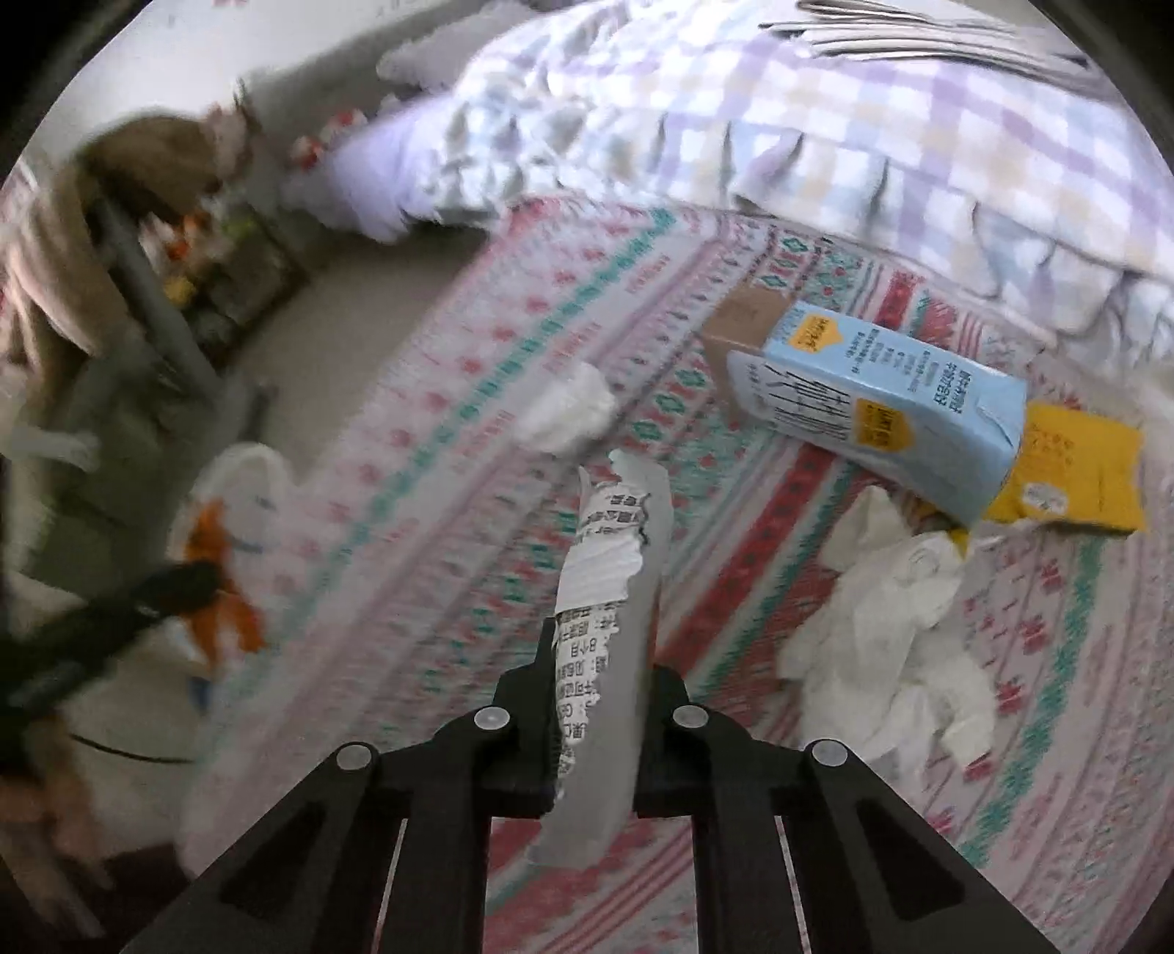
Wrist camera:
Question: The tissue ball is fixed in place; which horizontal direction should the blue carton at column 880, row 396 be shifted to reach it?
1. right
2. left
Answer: 2

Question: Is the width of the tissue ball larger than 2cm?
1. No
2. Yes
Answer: 2

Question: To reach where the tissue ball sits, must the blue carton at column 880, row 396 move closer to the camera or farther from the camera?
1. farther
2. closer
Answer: 1

